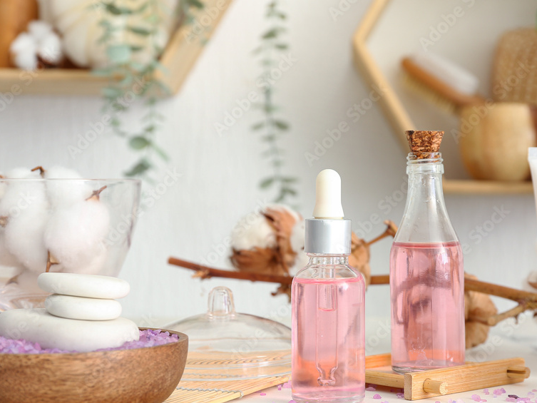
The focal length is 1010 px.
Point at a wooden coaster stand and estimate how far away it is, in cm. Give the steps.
Pixel: (446, 376)
Opposite edges: (366, 378), (528, 375)
Size in the image = √((528 − 366)² + (378 − 375)²) = 162 px
Real size ≈ 10.3 cm
Distance = focal length × real size ÷ size in the image = 1010 × 10.3 ÷ 162 = 64.2 cm
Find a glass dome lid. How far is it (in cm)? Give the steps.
Pixel: (234, 342)
Opposite edges: (167, 328), (291, 354)
Size in the image = √((291 − 167)² + (354 − 328)²) = 127 px
Real size ≈ 8.6 cm
Distance = focal length × real size ÷ size in the image = 1010 × 8.6 ÷ 127 = 68.4 cm
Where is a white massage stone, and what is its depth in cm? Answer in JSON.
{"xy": [64, 330], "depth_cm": 54.8}
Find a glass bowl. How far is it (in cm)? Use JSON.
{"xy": [41, 231], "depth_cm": 65.2}
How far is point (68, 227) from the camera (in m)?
0.654
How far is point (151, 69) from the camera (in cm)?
98.9
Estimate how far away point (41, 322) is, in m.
0.555
